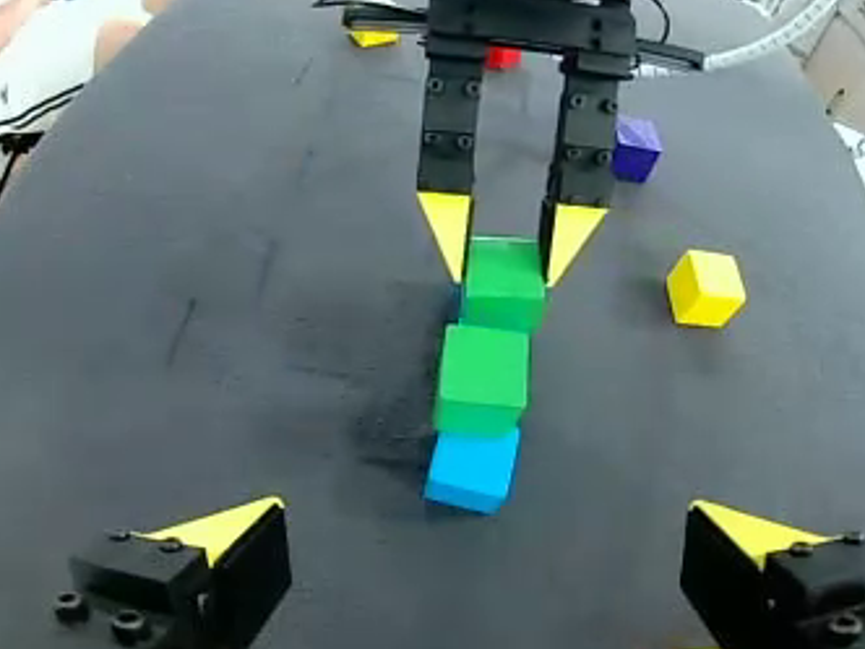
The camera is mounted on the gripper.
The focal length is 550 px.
In this photo, of the yellow cube at <704, 285> and the green cube at <485, 360>, the more distant one is the yellow cube.
The real-world distance between the green cube at <485, 360> and the yellow cube at <704, 285> is approximately 14.3 cm.
In reality, the green cube at <485, 360> is 3.1 cm wide.
